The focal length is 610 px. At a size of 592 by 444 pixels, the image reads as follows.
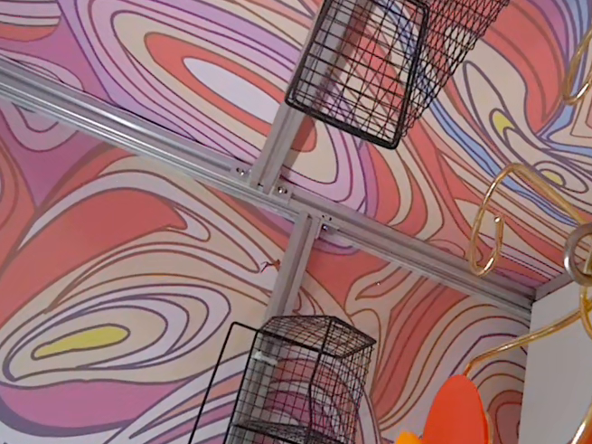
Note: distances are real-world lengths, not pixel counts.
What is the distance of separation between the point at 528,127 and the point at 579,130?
0.059 meters

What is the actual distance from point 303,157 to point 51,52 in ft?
1.079

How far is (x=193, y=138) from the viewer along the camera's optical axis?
90.6 cm

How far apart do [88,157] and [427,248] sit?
48.8cm

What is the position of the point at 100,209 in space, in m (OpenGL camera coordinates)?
(-0.240, 0.015, -0.873)

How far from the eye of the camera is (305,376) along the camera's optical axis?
82.0 cm

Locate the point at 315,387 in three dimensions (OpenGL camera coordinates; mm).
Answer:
(33, -205, -819)

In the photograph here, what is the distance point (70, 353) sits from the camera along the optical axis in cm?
79.9

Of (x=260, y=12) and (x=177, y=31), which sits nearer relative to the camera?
(x=260, y=12)

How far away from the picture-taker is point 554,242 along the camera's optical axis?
814mm

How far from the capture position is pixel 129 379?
0.799 meters

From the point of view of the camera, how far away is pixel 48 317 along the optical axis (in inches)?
31.91

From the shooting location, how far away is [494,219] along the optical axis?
82.2 cm

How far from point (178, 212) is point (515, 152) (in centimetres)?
46.4

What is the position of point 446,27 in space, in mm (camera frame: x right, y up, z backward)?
(150, 178, -581)

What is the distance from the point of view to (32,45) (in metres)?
0.850

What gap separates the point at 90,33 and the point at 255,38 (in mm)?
211

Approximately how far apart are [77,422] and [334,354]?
30.3 centimetres

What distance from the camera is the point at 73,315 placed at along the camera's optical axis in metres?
0.816
